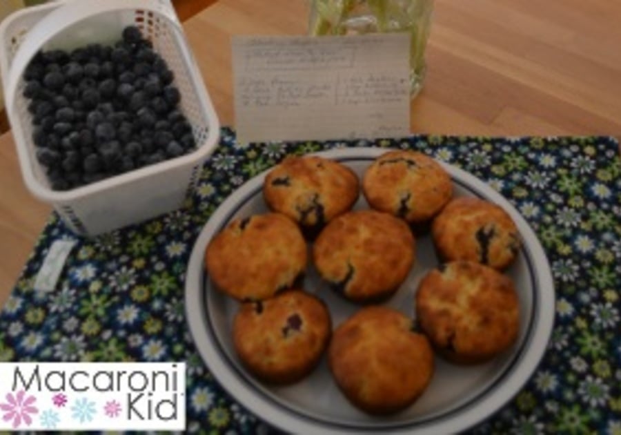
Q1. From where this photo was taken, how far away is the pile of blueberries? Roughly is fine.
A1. Depth: 69 cm.

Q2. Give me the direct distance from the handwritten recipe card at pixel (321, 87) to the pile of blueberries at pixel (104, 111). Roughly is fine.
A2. That's roughly 16 cm.

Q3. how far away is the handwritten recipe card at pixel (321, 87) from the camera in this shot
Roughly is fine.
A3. Close to 75 cm.

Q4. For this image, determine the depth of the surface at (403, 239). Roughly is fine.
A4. Maybe 64 cm.

